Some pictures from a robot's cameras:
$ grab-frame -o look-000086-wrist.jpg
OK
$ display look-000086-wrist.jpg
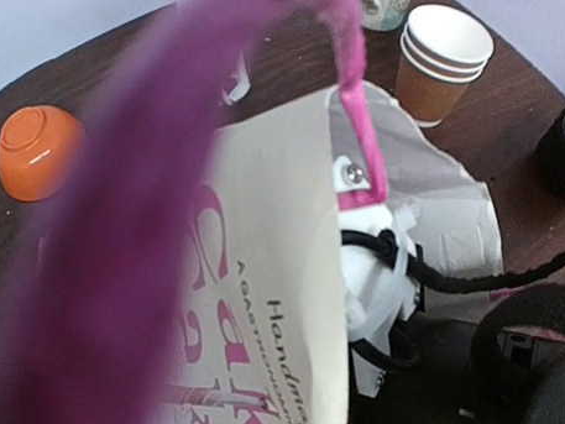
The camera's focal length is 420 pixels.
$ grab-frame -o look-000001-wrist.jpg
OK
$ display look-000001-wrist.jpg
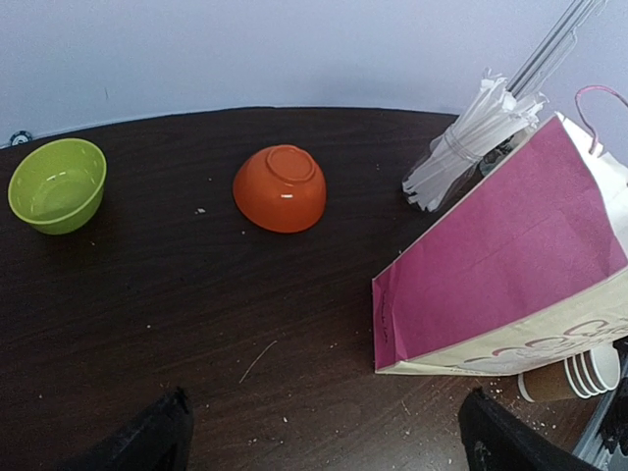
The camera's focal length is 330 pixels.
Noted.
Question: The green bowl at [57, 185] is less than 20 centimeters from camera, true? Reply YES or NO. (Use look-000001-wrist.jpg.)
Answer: NO

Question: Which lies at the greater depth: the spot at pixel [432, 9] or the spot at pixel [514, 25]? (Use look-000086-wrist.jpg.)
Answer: The spot at pixel [514, 25]

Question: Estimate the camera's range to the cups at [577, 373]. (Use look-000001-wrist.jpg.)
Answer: 28.5 centimeters

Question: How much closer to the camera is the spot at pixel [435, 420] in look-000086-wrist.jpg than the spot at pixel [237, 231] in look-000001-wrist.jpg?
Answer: 23.0 centimeters

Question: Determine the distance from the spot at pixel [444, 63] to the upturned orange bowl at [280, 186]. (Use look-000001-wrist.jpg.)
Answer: 46.9 centimeters

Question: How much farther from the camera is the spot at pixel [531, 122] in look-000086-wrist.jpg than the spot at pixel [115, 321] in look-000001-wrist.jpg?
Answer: 20.0 centimeters

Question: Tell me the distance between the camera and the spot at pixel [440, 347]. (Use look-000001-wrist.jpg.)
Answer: 23.6 centimeters

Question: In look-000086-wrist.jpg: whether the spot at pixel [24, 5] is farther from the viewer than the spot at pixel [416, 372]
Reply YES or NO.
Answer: YES

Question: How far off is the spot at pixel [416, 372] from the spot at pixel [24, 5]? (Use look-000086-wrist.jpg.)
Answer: 59.0 centimeters

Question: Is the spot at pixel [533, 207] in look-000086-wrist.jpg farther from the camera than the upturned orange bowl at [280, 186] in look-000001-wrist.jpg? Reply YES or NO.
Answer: YES

